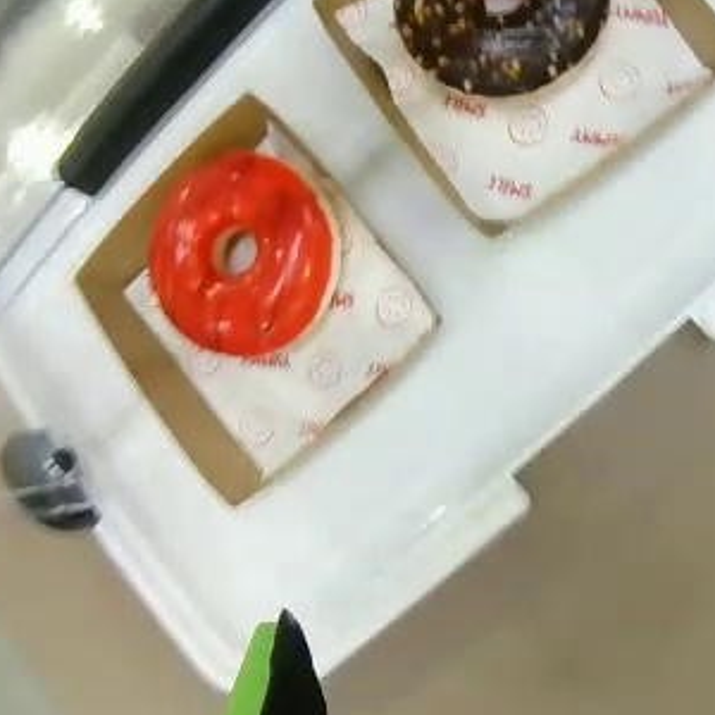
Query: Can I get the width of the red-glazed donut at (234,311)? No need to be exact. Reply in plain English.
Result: Width-wise, the red-glazed donut at (234,311) comes in at 3 inches.
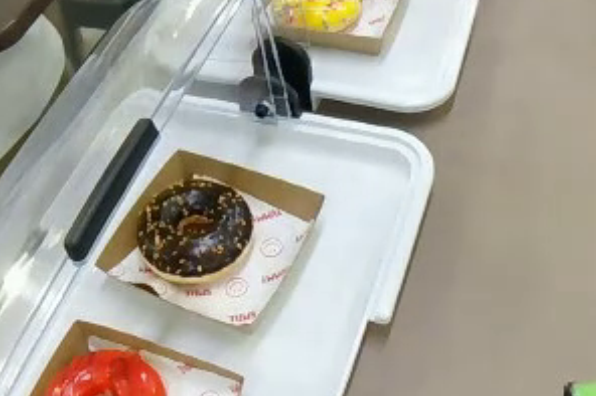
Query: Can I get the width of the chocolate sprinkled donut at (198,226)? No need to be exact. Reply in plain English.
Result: Width-wise, the chocolate sprinkled donut at (198,226) comes in at 4 inches.
